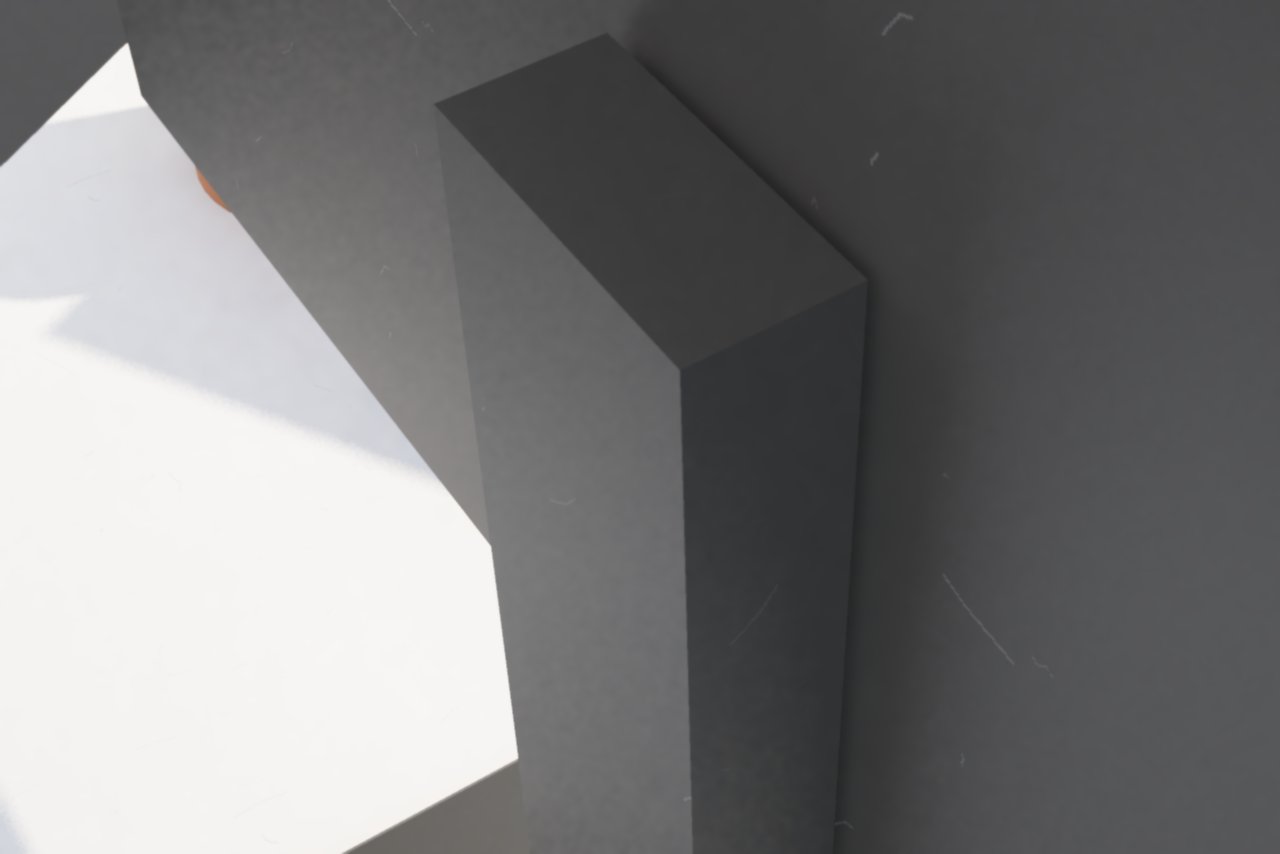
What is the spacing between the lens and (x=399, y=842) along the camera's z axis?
1.669 ft

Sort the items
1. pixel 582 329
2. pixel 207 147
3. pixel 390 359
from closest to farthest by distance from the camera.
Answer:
pixel 582 329 < pixel 390 359 < pixel 207 147

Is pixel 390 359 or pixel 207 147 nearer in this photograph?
pixel 390 359

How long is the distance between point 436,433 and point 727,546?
17.5cm

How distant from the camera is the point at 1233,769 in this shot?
222mm

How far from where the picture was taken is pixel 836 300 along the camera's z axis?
9.49 inches

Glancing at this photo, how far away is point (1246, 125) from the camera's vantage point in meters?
0.177

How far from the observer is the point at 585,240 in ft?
0.813

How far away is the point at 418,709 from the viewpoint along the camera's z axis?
546 mm

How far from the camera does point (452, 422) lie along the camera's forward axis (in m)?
0.414

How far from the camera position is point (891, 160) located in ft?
0.752

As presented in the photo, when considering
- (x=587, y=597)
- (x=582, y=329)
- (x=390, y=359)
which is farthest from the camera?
(x=390, y=359)

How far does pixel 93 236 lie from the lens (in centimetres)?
67.2

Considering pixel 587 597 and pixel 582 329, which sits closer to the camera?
pixel 582 329

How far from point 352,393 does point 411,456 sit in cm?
3.1

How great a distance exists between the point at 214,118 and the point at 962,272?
0.283 metres

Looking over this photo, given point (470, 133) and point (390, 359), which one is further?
point (390, 359)

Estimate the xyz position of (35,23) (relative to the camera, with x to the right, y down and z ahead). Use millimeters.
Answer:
(-630, -421, 2267)

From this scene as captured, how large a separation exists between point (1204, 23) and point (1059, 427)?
0.186 feet

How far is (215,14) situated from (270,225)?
0.052 metres

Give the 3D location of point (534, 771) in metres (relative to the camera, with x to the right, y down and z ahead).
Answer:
(-0.018, 0.057, 0.363)

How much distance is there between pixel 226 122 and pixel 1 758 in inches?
7.06

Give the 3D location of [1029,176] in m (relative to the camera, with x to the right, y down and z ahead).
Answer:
(0.037, -0.024, 0.208)
